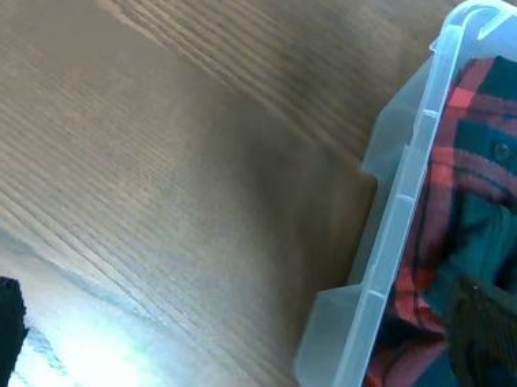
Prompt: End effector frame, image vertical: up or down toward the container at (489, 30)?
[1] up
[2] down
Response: 1

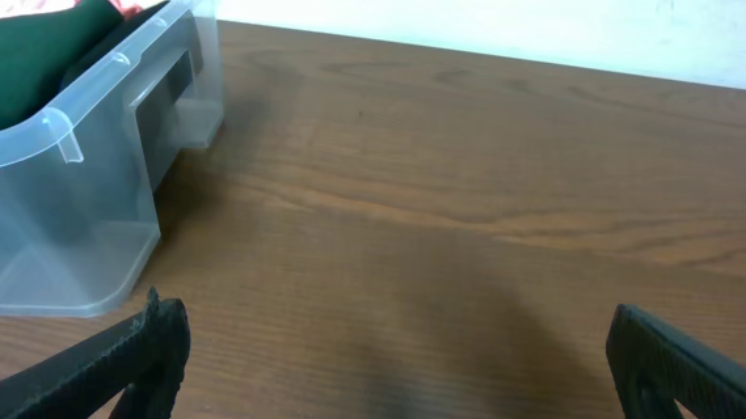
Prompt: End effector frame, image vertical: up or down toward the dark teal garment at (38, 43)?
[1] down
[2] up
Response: 2

